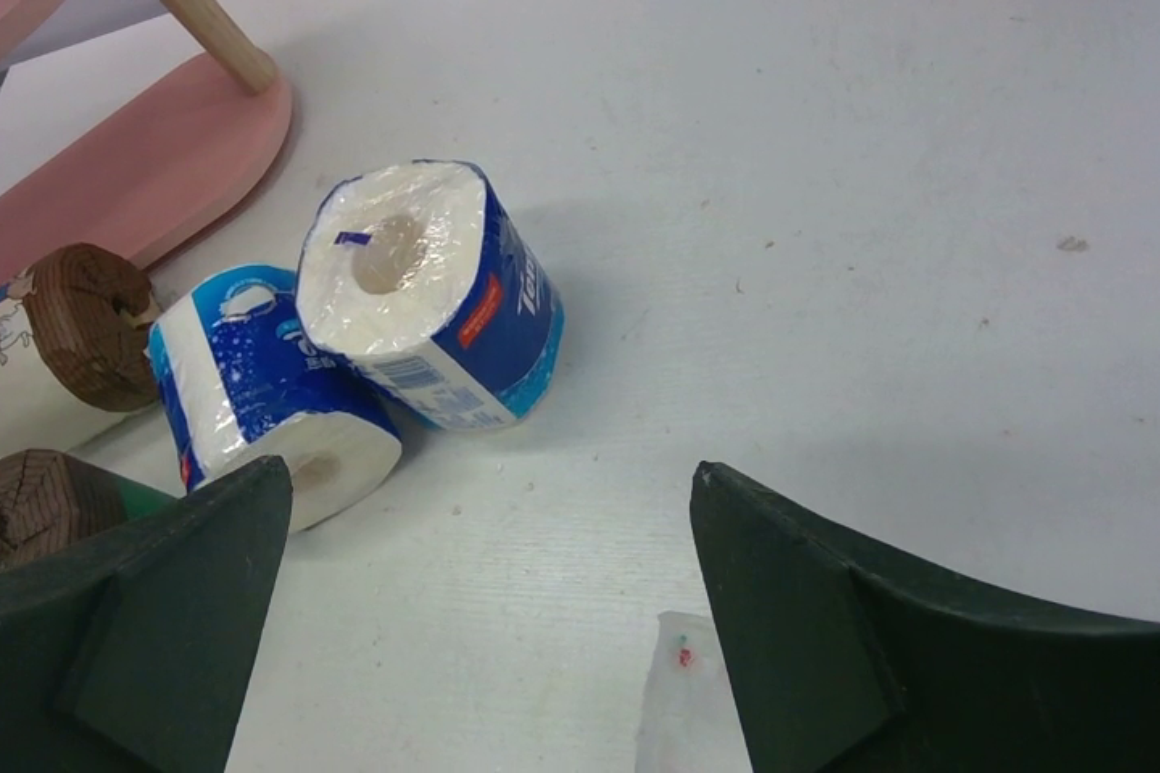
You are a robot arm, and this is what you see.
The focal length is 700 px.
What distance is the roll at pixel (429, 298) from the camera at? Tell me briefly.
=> The depth of the roll at pixel (429, 298) is 11.9 inches.
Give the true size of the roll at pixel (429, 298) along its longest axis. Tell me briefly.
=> The maximum extent of the roll at pixel (429, 298) is roughly 5.7 inches.
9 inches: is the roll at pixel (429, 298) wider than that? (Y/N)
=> N
